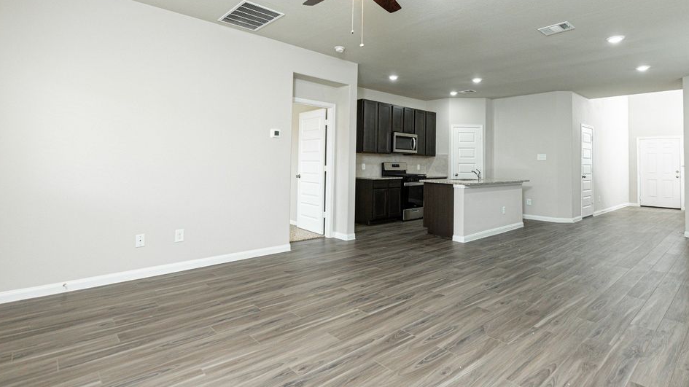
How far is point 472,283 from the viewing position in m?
3.44

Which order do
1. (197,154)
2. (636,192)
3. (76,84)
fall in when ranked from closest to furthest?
(76,84) → (197,154) → (636,192)

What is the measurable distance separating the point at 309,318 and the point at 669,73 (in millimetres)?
6769

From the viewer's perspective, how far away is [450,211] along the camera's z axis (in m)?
5.48

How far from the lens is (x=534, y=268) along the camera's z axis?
3.93 metres

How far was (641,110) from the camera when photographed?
9.96 metres

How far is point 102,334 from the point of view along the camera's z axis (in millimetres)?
2456

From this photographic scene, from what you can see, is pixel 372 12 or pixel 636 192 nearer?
pixel 372 12

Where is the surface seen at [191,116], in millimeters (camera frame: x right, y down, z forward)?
(-1637, -829, 3913)

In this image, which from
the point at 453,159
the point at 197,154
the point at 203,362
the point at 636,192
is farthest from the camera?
the point at 636,192

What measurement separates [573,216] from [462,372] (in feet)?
21.8

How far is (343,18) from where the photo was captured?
12.4 feet

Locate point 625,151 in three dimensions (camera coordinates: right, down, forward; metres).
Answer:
(8.07, -1.21, 9.98)

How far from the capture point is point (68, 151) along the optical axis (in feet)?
10.7

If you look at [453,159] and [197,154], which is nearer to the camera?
[197,154]

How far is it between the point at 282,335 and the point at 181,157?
7.82 feet

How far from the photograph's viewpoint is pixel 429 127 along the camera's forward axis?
812 centimetres

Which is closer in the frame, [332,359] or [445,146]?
[332,359]

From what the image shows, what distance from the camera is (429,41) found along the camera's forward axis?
441 cm

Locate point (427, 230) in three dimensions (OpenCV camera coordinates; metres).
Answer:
(1.42, 0.63, 6.03)

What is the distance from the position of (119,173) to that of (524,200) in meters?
7.48

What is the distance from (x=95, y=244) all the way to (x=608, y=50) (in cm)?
632

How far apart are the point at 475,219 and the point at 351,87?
9.19 ft
